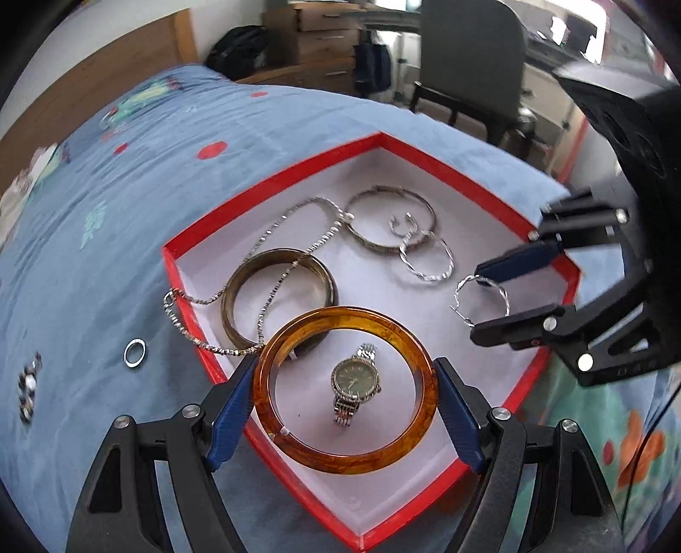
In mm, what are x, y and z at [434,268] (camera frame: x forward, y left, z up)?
(169, -60, 14)

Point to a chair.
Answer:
(468, 64)

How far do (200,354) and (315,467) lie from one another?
7.1cm

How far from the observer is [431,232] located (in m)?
0.182

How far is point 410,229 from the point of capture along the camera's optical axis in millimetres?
187

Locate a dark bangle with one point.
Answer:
(238,298)

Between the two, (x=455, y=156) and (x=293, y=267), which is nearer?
(x=293, y=267)

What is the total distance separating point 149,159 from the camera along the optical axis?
298 millimetres

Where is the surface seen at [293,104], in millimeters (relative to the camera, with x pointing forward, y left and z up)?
(372, 93, 328)

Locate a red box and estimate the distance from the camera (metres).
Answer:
[273,187], 0.178 metres

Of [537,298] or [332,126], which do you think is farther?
[332,126]

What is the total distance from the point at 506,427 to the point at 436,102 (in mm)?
1038

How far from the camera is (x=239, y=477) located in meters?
0.098

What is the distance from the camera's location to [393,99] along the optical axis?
1.411 meters

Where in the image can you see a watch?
(356, 383)

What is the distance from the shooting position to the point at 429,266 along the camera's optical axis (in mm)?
170

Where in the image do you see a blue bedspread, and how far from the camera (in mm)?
(128,238), 195 mm

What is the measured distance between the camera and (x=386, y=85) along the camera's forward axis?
1.236 metres

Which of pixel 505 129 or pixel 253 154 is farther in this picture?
pixel 505 129

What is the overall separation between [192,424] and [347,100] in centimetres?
49.8

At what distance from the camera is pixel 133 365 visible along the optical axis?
126 millimetres

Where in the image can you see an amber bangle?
(298,451)

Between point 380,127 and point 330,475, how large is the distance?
0.349 meters
